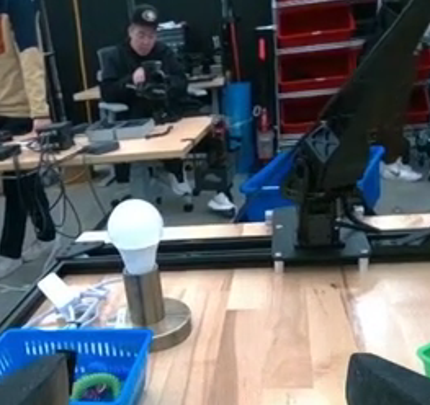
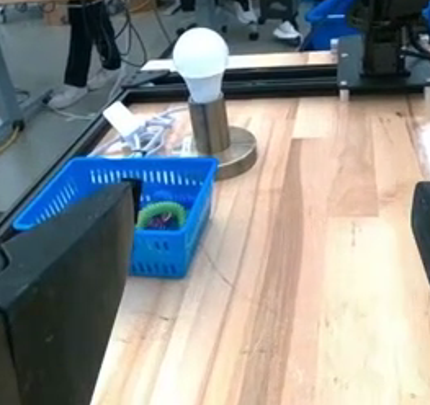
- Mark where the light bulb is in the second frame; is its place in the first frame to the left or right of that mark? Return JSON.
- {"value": "left"}
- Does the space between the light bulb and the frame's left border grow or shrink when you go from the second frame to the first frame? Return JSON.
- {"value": "shrink"}
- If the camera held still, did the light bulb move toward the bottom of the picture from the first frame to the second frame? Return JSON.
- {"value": "no"}
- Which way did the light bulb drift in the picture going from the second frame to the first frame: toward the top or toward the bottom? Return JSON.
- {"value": "toward the bottom"}
